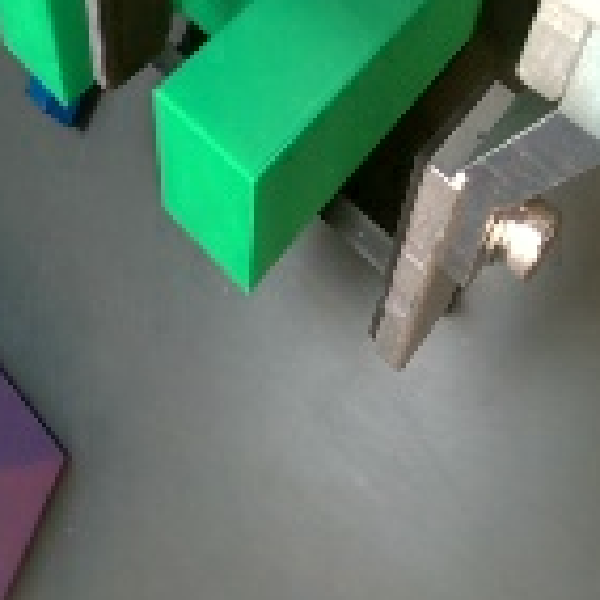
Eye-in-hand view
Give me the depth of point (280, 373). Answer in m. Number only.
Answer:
0.231
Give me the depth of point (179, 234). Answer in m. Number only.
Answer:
0.247
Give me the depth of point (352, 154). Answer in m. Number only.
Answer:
0.172
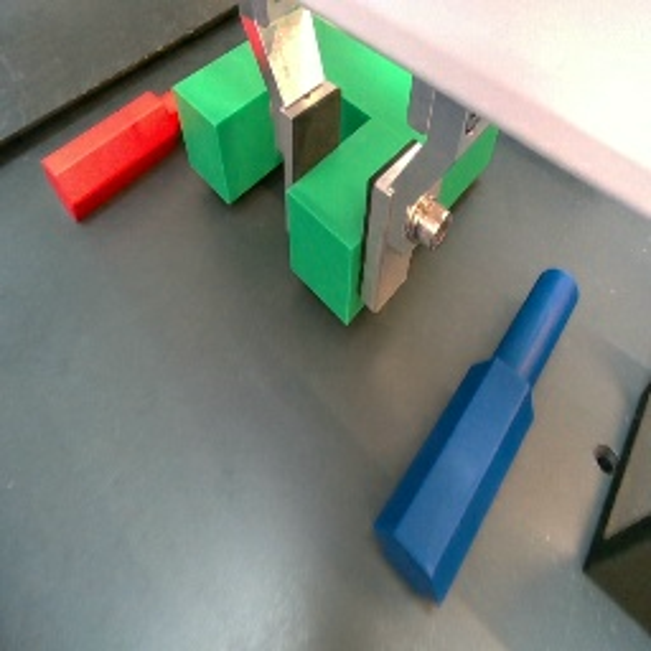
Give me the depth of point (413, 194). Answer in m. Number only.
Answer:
0.113
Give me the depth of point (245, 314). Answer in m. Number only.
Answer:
0.157
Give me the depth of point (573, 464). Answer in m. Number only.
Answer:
0.130
